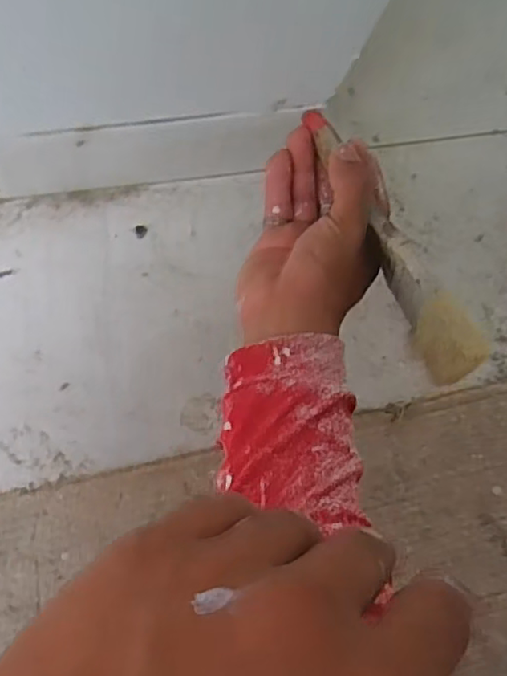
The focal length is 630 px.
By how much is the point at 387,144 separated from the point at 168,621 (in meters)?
0.502

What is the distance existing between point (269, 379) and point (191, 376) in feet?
0.539

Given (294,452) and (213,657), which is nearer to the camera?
(213,657)

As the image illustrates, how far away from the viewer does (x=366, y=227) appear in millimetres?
393

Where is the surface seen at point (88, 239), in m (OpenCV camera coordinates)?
(-0.128, -0.075, 0.498)

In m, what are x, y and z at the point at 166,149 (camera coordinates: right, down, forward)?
(-0.065, -0.137, 0.485)

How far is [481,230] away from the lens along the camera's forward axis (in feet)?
1.838

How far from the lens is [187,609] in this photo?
0.124 metres

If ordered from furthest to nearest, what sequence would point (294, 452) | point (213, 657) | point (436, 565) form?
point (436, 565) → point (294, 452) → point (213, 657)

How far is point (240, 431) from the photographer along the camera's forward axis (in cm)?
34.4

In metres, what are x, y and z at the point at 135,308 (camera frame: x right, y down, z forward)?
(-0.092, -0.022, 0.497)

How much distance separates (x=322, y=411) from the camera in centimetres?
33.7

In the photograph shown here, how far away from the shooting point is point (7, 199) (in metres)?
0.494

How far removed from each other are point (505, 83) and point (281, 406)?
40.8 centimetres

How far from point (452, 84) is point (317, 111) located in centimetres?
20.9

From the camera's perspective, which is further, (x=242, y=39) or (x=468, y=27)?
(x=468, y=27)

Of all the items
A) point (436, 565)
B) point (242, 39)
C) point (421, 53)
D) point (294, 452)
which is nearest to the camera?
point (294, 452)

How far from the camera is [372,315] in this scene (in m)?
0.531

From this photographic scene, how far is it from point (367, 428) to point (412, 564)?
0.388 ft

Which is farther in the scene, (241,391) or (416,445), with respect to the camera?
(416,445)

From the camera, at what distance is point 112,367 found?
1.596ft

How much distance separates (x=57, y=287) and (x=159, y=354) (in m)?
0.093

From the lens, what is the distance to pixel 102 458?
0.476 m
